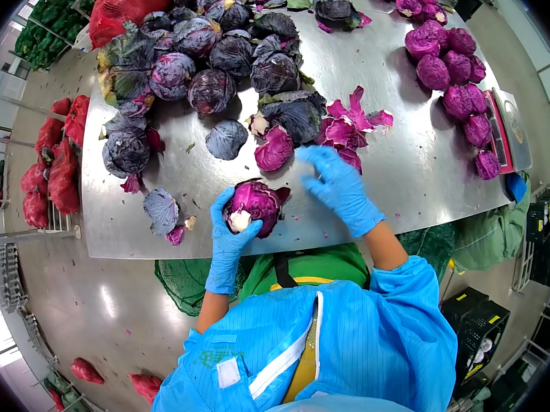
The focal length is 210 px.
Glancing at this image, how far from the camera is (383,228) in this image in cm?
31.2

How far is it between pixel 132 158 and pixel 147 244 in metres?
0.243

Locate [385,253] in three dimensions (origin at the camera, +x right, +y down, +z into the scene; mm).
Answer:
(180, 79, 306)

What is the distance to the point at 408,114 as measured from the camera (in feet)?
1.475

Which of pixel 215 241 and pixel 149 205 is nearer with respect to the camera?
pixel 215 241

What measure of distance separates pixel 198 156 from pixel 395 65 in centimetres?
62.2

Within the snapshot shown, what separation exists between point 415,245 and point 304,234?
2.518 feet

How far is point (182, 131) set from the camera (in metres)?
0.494

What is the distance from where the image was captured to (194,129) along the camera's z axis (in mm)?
490

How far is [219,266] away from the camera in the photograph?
14.35 inches

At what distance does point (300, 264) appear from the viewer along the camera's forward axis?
1.473ft

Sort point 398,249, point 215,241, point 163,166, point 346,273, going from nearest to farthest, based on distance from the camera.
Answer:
point 398,249 < point 215,241 < point 346,273 < point 163,166

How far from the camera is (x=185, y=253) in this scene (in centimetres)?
49.7

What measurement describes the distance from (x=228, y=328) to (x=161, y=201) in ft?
1.257

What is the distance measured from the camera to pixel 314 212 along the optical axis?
1.561 ft

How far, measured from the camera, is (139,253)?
0.508 meters

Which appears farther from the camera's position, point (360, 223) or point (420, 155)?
point (420, 155)

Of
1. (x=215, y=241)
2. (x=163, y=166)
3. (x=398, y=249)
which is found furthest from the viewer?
(x=163, y=166)

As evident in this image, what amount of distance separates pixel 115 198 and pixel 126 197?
0.050m

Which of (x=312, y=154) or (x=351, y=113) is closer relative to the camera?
(x=312, y=154)

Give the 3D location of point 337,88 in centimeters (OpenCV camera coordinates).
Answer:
(16.2, -30.0, 46.6)

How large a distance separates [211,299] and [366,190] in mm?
413

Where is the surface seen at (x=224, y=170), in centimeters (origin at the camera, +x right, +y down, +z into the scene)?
(-11.9, -8.4, 48.3)
